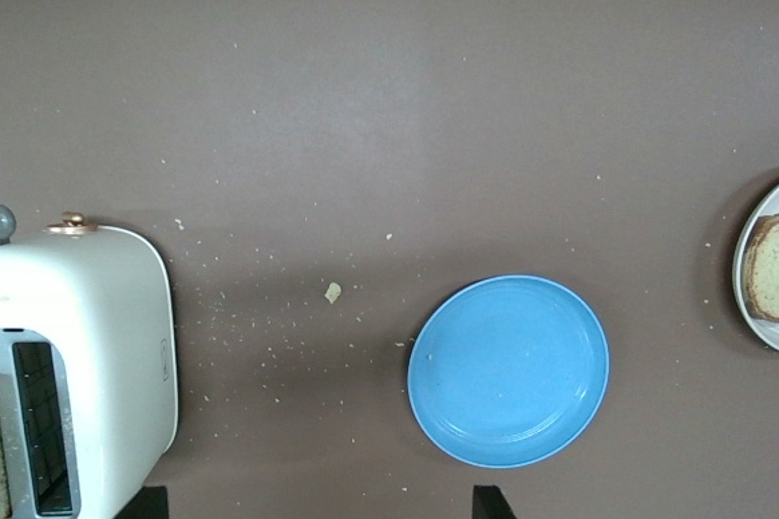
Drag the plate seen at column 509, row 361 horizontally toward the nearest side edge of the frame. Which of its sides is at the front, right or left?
right
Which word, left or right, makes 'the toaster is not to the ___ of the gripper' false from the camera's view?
left
